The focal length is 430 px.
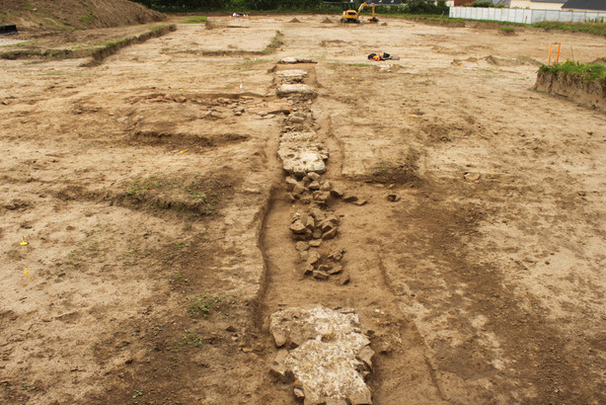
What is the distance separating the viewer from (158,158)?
5487 millimetres

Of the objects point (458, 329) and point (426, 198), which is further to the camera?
point (426, 198)

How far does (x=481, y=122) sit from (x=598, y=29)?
24688 millimetres

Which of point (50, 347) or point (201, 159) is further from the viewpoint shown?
point (201, 159)

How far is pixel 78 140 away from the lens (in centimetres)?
610

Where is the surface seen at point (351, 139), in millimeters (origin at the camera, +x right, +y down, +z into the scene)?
(715, -917, 6275)

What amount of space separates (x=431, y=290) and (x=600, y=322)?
1145 millimetres

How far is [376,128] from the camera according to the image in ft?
22.2

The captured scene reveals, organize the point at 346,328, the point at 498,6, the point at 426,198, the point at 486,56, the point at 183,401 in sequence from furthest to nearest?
the point at 498,6
the point at 486,56
the point at 426,198
the point at 346,328
the point at 183,401

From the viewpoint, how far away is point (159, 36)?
20902mm

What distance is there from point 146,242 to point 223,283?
921 mm

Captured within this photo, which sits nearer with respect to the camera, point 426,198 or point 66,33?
point 426,198

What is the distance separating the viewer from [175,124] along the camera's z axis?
6.58m

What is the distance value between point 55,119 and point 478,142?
21.7 ft

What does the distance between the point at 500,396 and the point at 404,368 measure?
1.82 feet

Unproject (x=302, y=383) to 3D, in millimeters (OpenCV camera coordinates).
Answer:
(-2, 1032, 2467)

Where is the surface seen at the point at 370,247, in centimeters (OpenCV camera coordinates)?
(62, 41, 395)

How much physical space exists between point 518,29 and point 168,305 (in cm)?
3185

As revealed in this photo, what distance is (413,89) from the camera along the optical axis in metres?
9.50

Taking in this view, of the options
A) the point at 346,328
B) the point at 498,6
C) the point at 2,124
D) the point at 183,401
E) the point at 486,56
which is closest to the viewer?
the point at 183,401

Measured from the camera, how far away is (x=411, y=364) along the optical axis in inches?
107

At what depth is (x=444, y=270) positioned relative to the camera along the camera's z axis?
142 inches

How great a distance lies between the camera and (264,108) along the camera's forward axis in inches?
307
